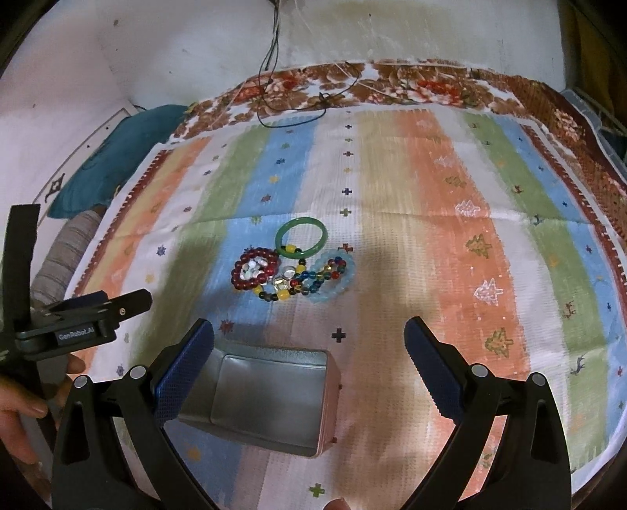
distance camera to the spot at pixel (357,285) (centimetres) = 28.1
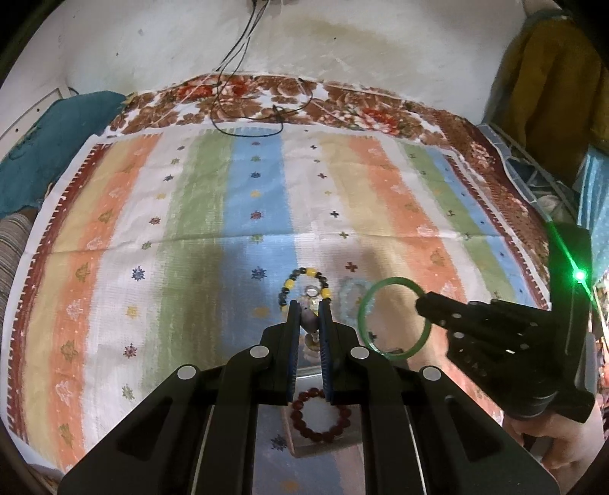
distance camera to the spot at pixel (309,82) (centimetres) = 70.3
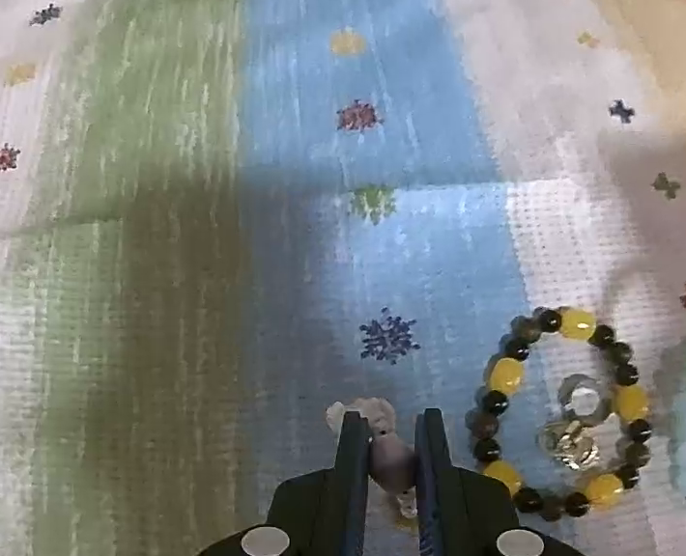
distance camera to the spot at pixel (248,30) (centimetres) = 30.9
